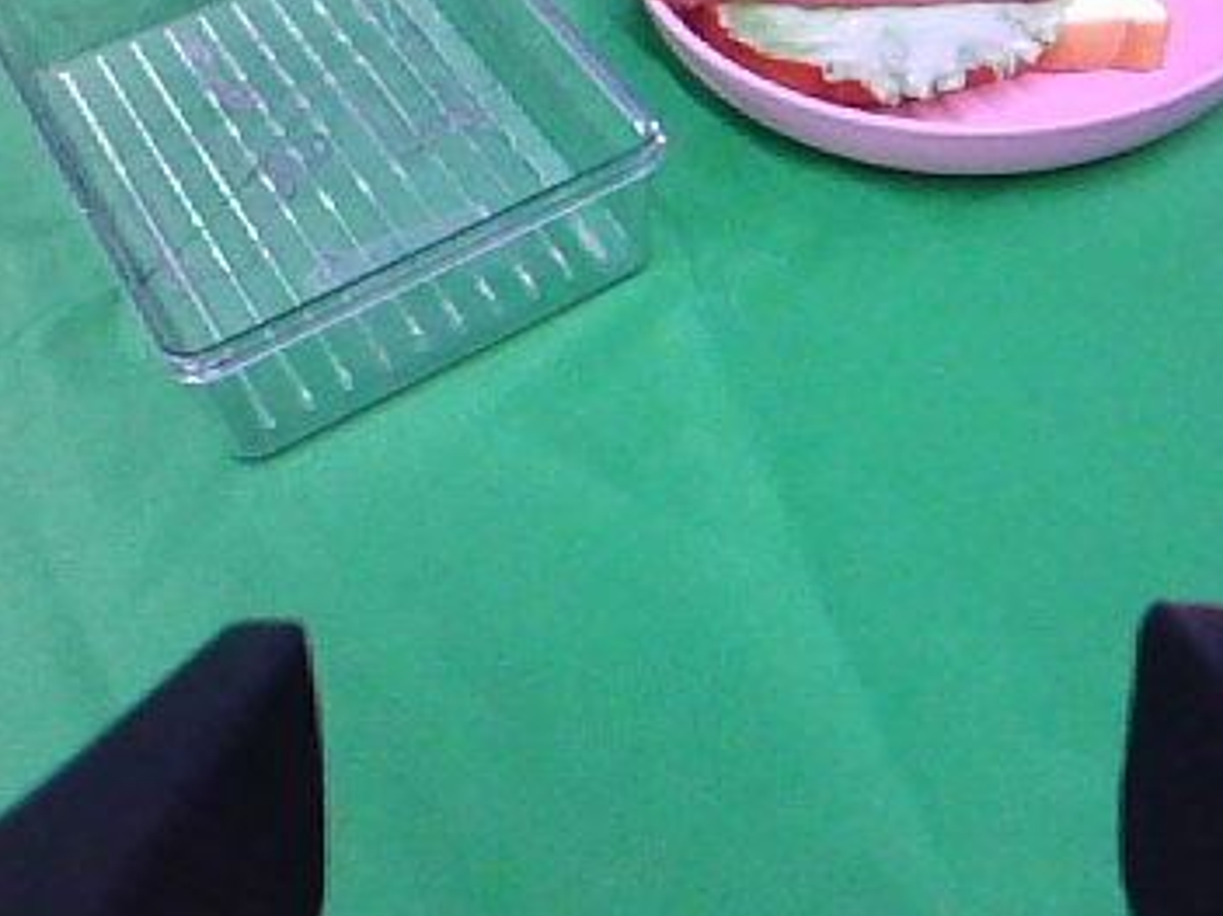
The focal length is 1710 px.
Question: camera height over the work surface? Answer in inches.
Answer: 14 inches

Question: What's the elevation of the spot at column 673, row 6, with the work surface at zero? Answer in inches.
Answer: 1 inch

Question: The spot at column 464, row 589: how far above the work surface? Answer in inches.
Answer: 0 inches

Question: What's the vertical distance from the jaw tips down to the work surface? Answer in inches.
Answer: 10 inches

